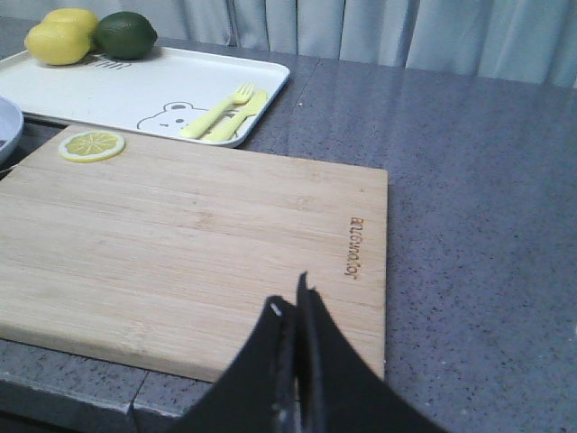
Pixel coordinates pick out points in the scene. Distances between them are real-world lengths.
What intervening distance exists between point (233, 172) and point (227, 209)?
0.057m

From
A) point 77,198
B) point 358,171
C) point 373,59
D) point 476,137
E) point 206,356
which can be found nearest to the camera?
point 206,356

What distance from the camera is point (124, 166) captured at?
0.407 m

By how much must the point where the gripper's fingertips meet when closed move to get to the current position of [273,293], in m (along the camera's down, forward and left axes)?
(0.026, 0.175, 0.011)

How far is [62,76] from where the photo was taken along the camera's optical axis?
0.608 metres

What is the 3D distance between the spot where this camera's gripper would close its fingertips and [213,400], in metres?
0.049

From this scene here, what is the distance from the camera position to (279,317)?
0.320ft

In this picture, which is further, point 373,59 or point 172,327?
point 373,59

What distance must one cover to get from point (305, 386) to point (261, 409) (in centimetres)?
2.3

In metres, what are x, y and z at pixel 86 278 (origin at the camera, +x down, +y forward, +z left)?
(0.048, 0.295, 0.131)

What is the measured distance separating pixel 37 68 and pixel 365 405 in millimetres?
703

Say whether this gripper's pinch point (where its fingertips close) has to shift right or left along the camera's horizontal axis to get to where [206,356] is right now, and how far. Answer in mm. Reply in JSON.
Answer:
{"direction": "left", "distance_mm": 47}

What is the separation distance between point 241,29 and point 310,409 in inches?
30.14

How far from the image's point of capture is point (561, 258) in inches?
14.28

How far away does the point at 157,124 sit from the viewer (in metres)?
0.510

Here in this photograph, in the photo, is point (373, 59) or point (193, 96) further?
point (373, 59)

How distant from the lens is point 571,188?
453mm

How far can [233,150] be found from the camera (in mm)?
443

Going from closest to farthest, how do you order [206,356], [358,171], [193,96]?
[206,356], [358,171], [193,96]

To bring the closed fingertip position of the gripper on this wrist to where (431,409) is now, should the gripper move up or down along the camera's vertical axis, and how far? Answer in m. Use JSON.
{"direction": "down", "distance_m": 0.082}

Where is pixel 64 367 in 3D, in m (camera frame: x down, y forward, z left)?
(0.093, 0.259, 0.128)

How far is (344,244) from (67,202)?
22.4cm

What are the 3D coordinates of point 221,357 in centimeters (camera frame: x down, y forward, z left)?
(8.6, 25.2, 3.6)

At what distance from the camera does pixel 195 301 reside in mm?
283

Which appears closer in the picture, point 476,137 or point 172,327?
point 172,327

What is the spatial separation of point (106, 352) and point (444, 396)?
0.643ft

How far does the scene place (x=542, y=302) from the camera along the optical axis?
32.2cm
